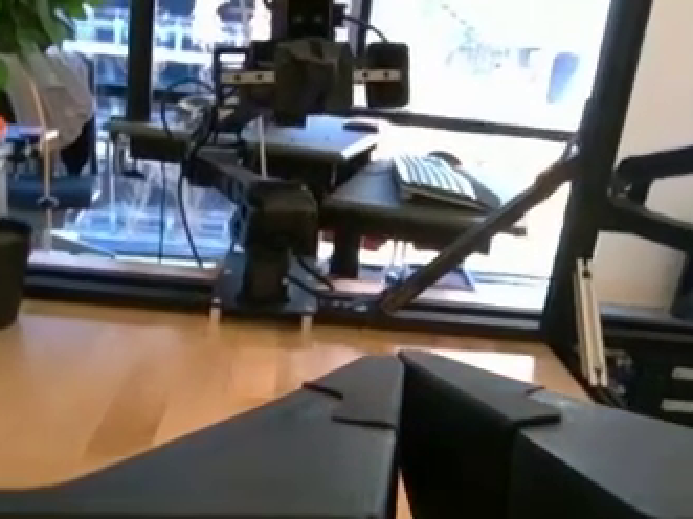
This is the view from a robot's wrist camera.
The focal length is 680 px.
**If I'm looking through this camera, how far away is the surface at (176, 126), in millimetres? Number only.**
1273

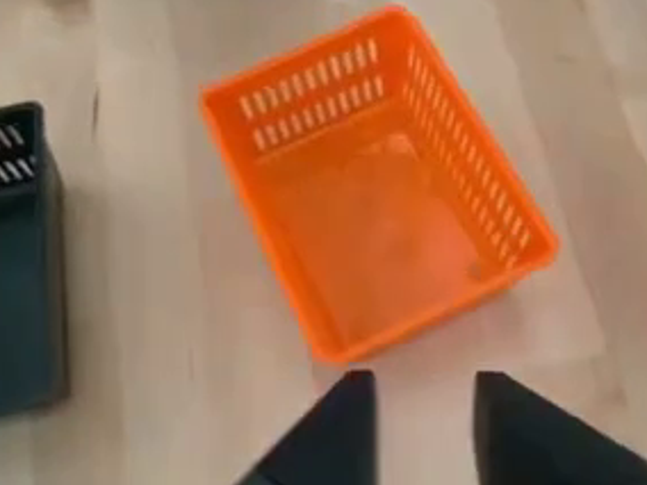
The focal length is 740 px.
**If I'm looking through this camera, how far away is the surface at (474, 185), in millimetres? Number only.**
363

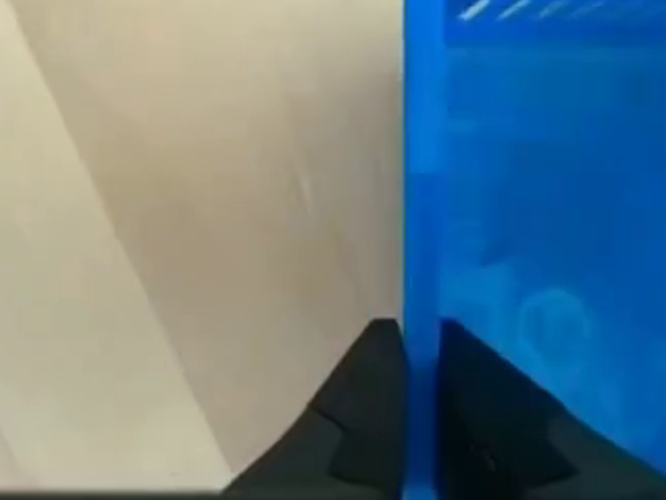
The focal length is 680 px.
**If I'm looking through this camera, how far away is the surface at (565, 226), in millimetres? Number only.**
158

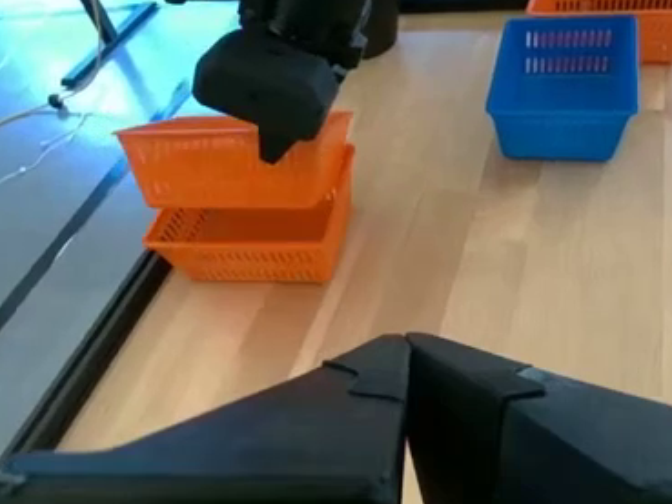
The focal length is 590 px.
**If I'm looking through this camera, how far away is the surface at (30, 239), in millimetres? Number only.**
2017

